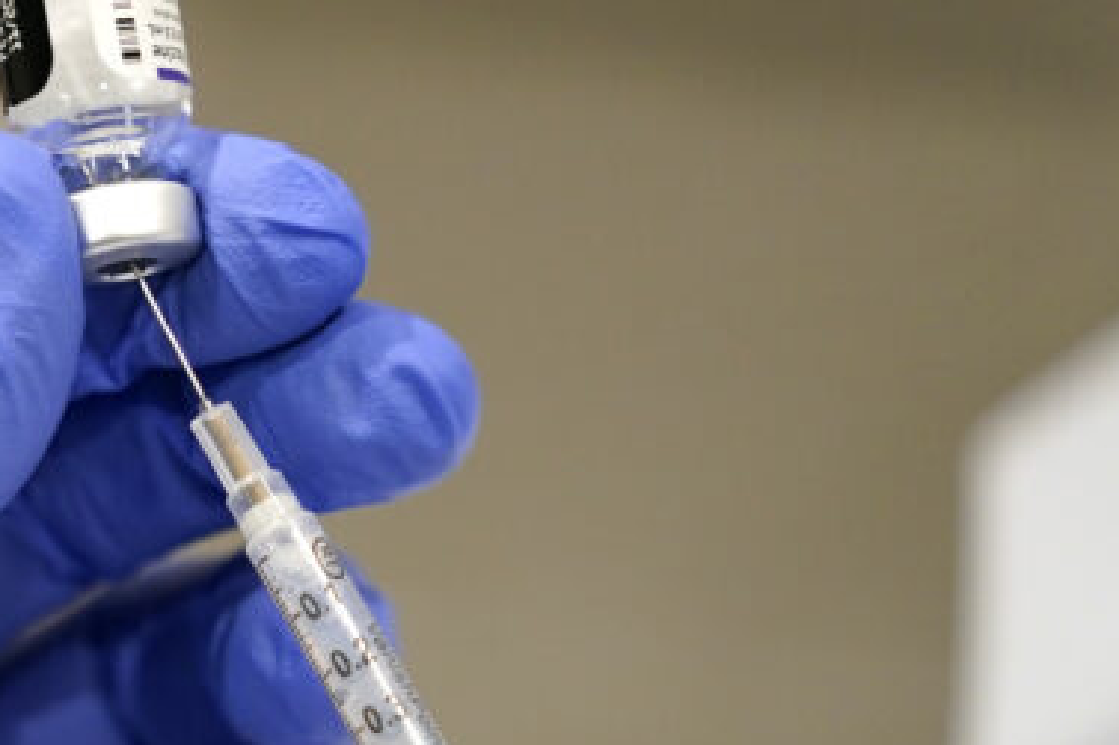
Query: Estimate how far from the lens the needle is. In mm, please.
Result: Roughly 230 mm from the viewpoint.
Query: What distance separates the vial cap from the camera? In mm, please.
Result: Approximately 223 mm.
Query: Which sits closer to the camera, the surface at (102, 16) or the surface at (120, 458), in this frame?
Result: Looks like the surface at (102, 16).
